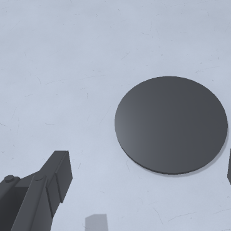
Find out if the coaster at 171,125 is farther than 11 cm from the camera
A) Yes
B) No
A
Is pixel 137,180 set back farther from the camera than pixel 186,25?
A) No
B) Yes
A
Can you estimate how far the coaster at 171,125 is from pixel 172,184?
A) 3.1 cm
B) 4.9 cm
B
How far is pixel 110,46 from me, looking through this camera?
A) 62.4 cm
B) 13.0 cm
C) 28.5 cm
C
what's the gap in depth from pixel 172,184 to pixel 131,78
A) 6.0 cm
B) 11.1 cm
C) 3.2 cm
A
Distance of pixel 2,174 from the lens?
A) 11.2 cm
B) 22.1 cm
B
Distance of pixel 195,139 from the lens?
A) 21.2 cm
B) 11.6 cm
A
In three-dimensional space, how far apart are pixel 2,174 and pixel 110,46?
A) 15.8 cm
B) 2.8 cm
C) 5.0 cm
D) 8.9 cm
A
